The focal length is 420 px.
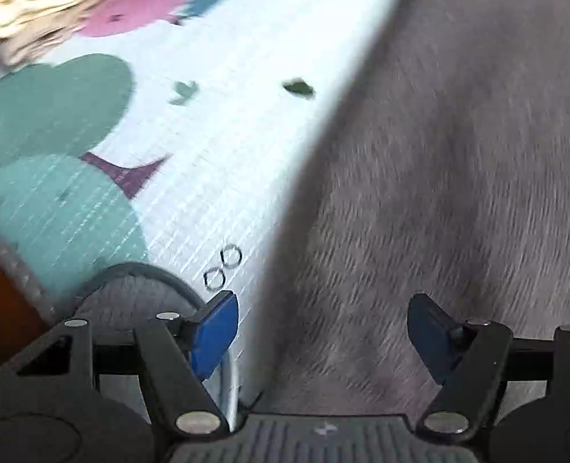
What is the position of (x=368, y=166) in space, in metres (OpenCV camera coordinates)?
(0.046, -0.036, 0.227)

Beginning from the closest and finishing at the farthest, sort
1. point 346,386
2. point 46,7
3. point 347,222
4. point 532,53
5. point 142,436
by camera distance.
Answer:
point 142,436, point 346,386, point 347,222, point 532,53, point 46,7

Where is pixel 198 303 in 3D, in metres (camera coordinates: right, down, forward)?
(-0.043, 0.036, 0.205)

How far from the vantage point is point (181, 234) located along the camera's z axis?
0.774 feet

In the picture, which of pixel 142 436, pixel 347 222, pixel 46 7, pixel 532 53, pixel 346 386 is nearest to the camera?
pixel 142 436

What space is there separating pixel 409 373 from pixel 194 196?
0.507 feet

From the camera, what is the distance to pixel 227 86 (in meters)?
0.28

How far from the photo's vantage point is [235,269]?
223mm

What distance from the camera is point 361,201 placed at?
0.22m

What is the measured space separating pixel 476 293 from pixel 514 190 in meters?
0.07

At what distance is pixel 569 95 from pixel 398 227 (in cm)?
17.5

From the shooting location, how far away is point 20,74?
33.1 centimetres

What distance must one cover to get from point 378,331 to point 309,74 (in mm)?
184

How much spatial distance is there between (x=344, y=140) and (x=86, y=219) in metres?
0.17

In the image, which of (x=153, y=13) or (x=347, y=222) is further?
(x=153, y=13)

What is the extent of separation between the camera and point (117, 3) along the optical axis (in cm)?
36.1

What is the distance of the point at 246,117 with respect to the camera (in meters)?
0.27

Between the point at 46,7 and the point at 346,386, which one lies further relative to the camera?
the point at 46,7

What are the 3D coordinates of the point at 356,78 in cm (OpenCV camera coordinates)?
(4.9, -10.6, 27.6)

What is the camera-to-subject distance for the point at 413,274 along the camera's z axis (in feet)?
0.65

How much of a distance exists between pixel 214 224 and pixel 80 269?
88 millimetres

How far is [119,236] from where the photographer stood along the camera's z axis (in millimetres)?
239

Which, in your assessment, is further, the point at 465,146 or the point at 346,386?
the point at 465,146
